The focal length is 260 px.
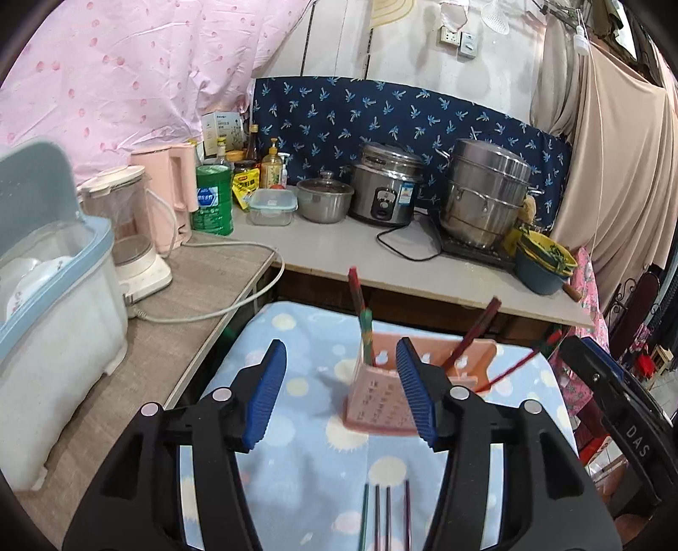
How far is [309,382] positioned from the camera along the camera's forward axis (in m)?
0.38

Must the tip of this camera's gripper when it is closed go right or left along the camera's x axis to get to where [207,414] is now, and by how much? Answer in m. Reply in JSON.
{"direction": "left", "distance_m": 0.040}

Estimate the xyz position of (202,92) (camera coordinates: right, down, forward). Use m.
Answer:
(-0.469, -0.622, 0.631)

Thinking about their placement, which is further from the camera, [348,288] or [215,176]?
[348,288]

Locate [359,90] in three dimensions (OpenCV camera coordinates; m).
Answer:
(0.077, -0.728, 0.838)

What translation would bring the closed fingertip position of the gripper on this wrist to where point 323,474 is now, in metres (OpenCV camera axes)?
(-0.021, 0.220, 0.130)

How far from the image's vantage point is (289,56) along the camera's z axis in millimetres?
857

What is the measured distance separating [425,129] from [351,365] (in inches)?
36.19

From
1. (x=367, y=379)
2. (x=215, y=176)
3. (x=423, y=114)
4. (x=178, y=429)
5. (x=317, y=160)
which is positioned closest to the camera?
(x=178, y=429)

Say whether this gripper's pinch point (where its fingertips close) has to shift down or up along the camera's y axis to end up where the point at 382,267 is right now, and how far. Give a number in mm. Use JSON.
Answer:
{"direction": "up", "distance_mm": 53}

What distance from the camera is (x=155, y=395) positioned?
245 mm

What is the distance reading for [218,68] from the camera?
60.8cm

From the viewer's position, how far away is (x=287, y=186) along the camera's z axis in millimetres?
1138

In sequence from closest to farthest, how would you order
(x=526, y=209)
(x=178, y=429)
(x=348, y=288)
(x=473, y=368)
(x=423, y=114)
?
(x=178, y=429), (x=473, y=368), (x=348, y=288), (x=526, y=209), (x=423, y=114)

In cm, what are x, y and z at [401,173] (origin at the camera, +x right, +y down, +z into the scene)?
(19.1, -31.7, 75.9)

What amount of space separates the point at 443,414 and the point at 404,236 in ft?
2.64

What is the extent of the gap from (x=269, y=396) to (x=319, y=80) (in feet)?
3.67

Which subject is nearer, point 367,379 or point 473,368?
point 367,379

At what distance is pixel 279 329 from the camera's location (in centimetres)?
47.3

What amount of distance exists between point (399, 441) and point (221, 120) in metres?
1.09

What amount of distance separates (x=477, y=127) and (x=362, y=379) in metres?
1.05

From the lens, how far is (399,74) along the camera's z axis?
2.810 feet

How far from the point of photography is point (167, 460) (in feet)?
0.17

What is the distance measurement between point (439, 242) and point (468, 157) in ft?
1.02

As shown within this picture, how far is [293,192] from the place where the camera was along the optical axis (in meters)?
0.84

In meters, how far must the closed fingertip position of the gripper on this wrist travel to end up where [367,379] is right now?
0.16
